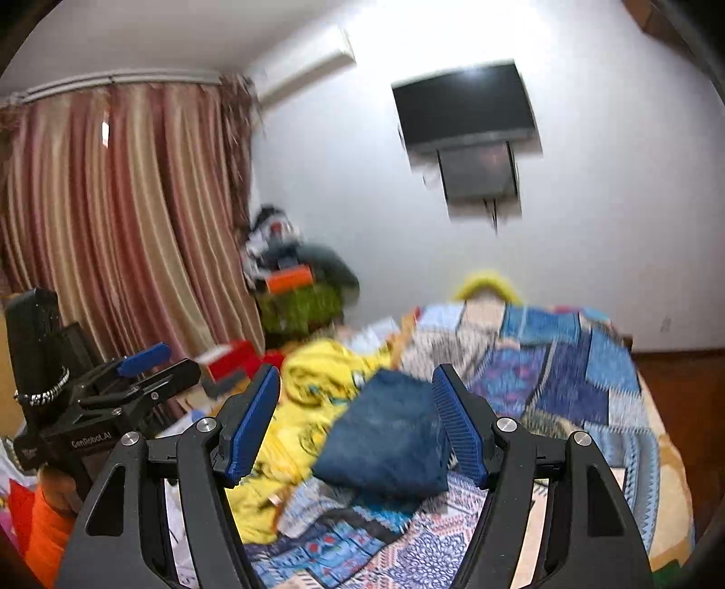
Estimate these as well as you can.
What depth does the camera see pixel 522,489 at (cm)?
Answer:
4.7 centimetres
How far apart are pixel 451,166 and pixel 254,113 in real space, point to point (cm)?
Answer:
170.1 centimetres
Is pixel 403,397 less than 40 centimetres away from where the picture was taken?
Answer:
no
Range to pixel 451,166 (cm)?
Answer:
128.1 centimetres
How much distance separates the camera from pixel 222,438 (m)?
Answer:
0.068 metres
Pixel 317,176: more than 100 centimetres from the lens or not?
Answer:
yes
